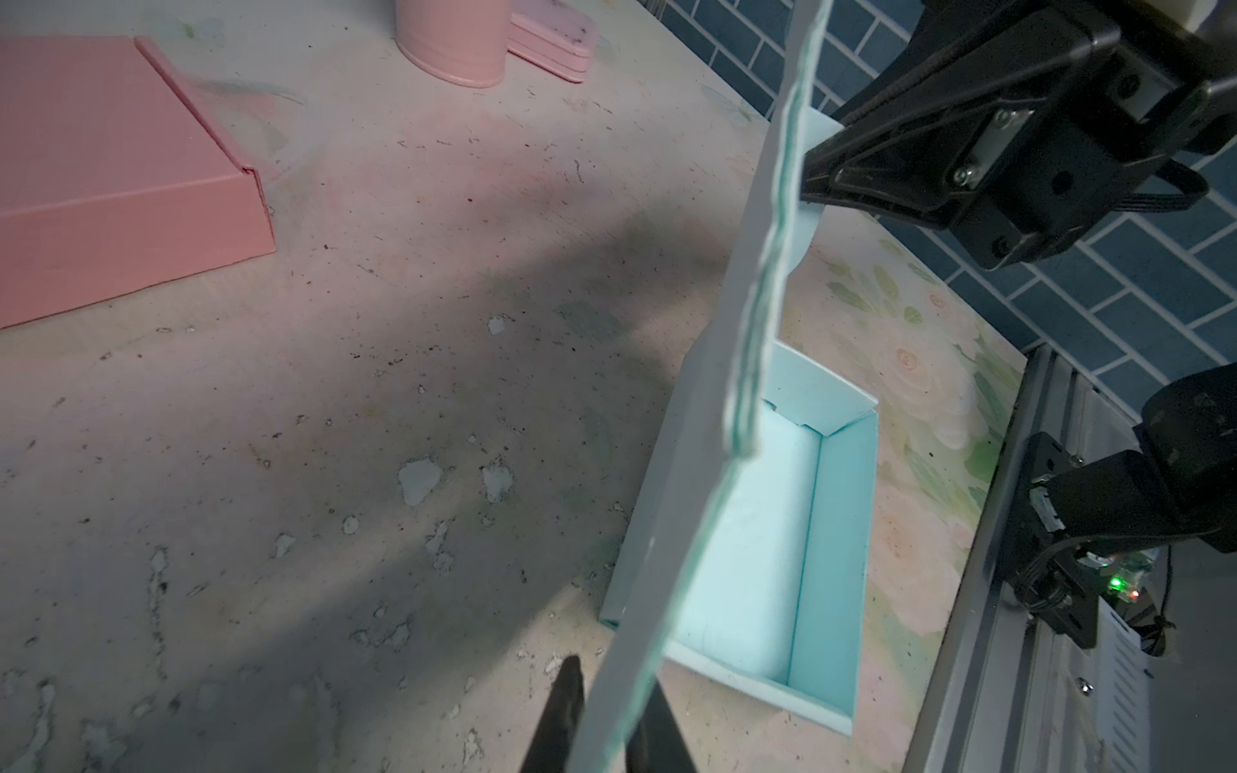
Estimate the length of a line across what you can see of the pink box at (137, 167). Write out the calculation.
Real size ~ 12.5 cm
Opposite edges: (137, 38), (137, 289)
Apparent size = 289 - 38 = 251 px
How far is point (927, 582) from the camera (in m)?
0.284
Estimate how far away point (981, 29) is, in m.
0.143
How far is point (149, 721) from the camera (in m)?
0.137
